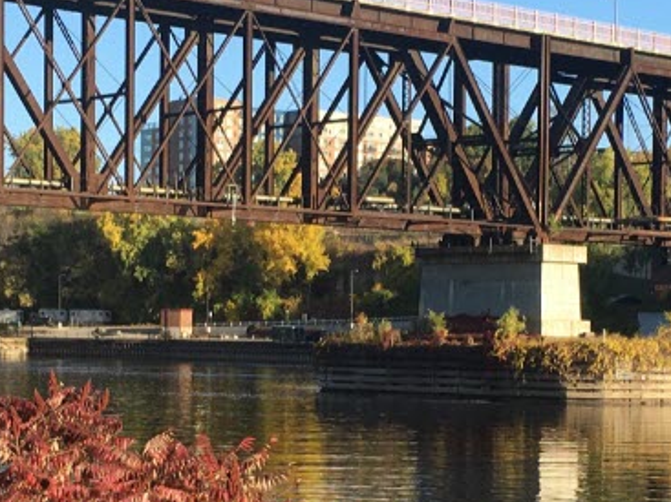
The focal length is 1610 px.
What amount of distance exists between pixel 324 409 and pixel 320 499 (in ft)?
110

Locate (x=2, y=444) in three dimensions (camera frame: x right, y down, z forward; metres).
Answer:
(-3.46, 2.02, 16.50)

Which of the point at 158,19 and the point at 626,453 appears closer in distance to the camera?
the point at 626,453

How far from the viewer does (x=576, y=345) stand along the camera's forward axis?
2938 inches

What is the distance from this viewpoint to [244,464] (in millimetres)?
15633

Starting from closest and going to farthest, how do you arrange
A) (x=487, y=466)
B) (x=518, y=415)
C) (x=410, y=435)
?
(x=487, y=466)
(x=410, y=435)
(x=518, y=415)

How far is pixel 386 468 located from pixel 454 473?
6.44 ft

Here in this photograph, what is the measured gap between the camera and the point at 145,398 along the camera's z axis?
74.0 meters

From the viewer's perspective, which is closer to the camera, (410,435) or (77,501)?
(77,501)

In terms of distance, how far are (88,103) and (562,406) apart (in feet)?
83.3

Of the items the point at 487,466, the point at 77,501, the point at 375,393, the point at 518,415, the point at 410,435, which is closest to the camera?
the point at 77,501

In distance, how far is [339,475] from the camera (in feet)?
132

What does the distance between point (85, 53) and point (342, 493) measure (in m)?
32.7

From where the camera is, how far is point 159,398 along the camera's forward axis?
244 ft

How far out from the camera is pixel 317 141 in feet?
240

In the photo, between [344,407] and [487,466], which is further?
[344,407]

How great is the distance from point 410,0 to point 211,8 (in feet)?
34.9

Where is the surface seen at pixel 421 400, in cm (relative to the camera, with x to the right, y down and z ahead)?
(397, 700, 7587)

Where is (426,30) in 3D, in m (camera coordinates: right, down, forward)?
(4.19, -10.25, 75.49)

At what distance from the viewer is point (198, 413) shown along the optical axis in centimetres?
6423

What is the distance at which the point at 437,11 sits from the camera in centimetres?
7536

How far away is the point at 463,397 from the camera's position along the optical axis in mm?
76655

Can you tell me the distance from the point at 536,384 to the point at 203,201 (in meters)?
18.2
